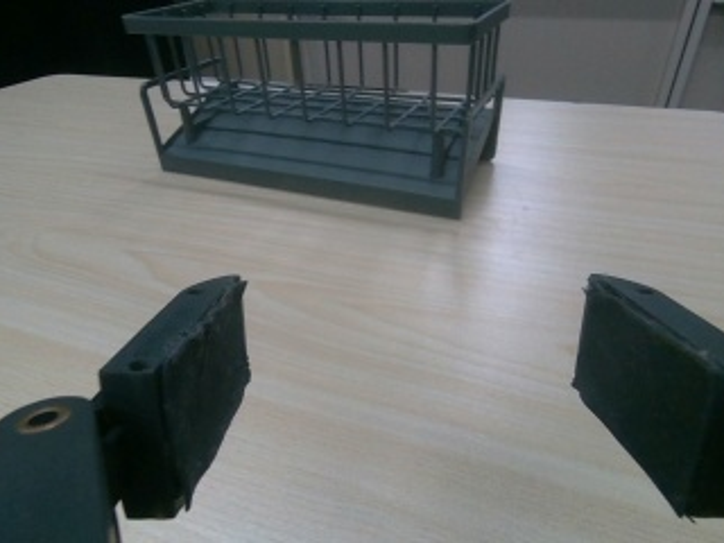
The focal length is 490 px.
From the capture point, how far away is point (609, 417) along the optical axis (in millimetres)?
82

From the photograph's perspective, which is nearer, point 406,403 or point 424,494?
point 424,494

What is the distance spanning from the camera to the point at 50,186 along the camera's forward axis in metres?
0.354

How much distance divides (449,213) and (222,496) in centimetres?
19.3

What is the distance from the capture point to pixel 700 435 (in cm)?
6.1

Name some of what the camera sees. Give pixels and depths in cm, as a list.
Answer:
- basket (331,102): 37.3 cm

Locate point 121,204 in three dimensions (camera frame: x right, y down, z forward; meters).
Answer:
(-0.158, -0.044, 0.324)

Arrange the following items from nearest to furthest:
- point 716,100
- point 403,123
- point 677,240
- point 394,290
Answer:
point 394,290, point 677,240, point 403,123, point 716,100

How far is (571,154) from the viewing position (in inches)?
14.07

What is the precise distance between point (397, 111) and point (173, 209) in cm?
16.8

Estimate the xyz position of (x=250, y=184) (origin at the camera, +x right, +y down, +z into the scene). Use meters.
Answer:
(-0.077, -0.060, 0.339)

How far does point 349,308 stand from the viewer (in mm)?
226

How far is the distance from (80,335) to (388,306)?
138mm

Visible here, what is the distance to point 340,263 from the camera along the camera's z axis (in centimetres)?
25.6

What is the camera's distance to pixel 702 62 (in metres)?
1.352

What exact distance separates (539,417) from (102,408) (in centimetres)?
14.6

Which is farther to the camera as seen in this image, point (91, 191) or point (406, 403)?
point (91, 191)

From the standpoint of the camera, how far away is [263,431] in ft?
0.567
